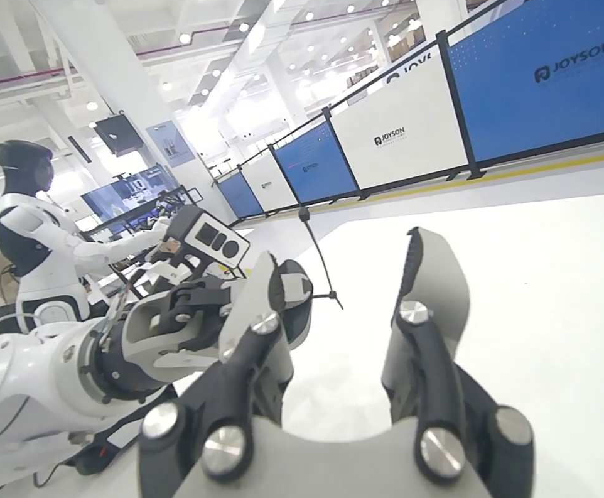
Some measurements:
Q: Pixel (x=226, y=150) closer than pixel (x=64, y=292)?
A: No
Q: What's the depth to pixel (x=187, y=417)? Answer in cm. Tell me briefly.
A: Approximately 7.4cm.
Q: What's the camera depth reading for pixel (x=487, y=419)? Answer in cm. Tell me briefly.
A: Pixel (x=487, y=419) sits about 6.0cm away.
